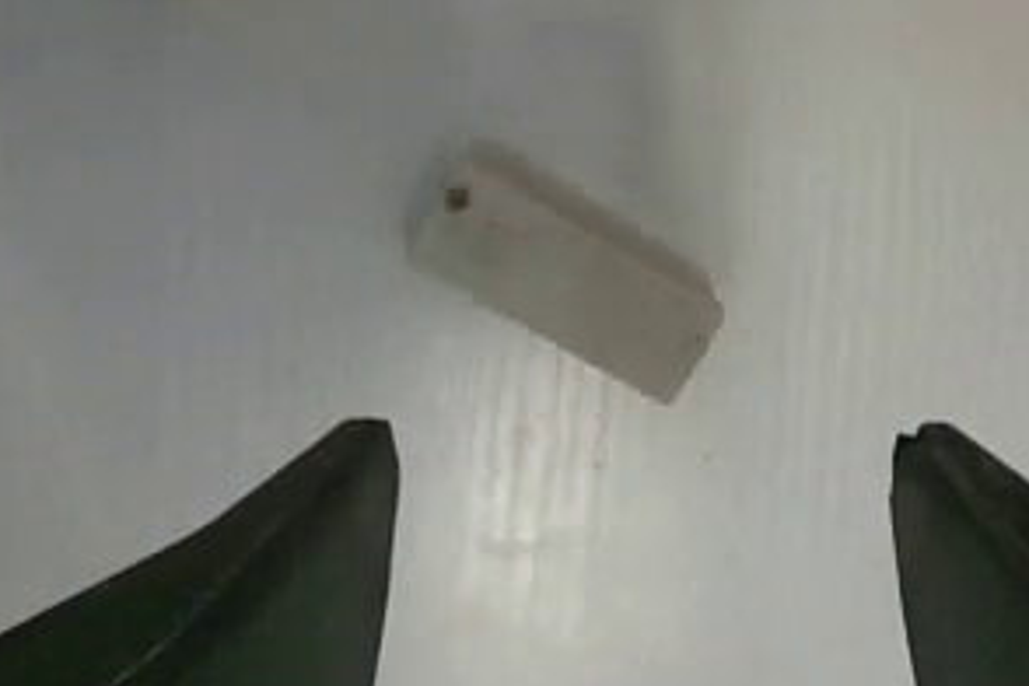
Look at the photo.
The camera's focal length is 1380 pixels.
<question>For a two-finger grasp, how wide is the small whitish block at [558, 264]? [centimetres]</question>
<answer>2.4 centimetres</answer>
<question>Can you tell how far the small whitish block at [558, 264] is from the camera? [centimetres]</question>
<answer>23.9 centimetres</answer>
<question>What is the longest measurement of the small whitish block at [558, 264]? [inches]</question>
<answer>2.3 inches</answer>
